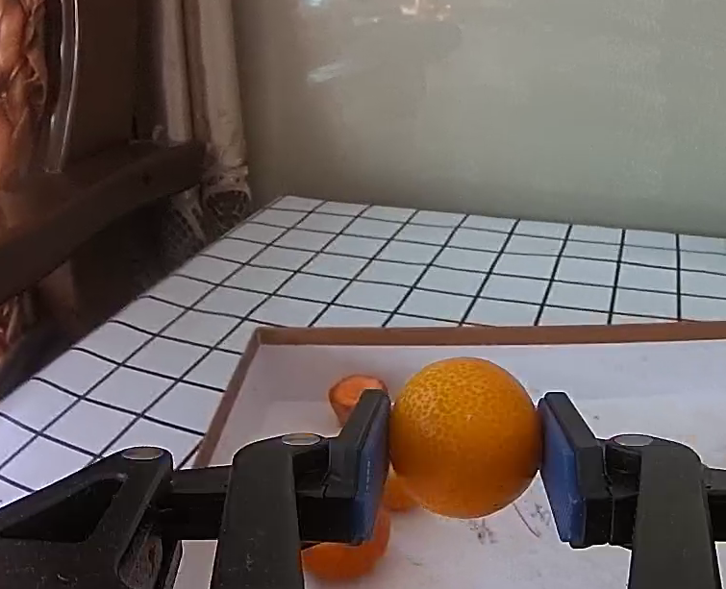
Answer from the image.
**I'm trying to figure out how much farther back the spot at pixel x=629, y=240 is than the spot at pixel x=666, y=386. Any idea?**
~21.0 centimeters.

